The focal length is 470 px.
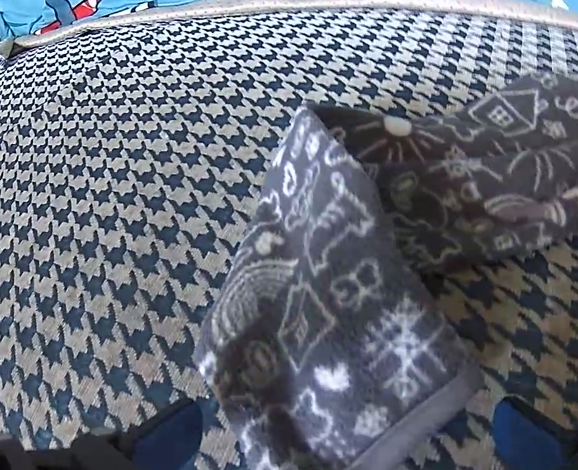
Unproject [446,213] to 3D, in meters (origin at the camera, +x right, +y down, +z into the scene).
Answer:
(0.076, -0.012, 0.223)

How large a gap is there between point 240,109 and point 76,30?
383 mm

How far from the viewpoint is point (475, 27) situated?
0.373 m

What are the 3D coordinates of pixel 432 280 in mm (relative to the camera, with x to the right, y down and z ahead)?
(66, 20, 210)

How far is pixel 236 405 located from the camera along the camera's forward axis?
0.506 feet

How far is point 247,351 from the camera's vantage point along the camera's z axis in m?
0.155

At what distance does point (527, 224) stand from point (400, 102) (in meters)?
0.140

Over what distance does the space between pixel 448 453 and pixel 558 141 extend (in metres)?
0.200

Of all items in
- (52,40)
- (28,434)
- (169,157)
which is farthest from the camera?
(52,40)

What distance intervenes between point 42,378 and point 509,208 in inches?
9.83

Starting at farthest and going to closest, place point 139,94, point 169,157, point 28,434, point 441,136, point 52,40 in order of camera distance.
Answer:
point 52,40 > point 139,94 > point 169,157 > point 441,136 > point 28,434

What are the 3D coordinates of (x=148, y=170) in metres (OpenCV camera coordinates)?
(-0.096, -0.046, 0.314)

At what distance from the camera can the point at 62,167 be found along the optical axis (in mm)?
345

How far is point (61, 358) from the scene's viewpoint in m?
0.216

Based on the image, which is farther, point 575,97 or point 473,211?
point 575,97

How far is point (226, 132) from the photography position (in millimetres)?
326

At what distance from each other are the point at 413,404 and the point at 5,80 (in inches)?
24.92

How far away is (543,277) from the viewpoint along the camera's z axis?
19.9cm

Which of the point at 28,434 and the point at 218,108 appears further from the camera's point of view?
the point at 218,108

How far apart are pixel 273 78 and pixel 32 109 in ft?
0.903

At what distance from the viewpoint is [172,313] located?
8.76 inches

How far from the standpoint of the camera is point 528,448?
101mm

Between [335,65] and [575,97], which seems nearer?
[575,97]
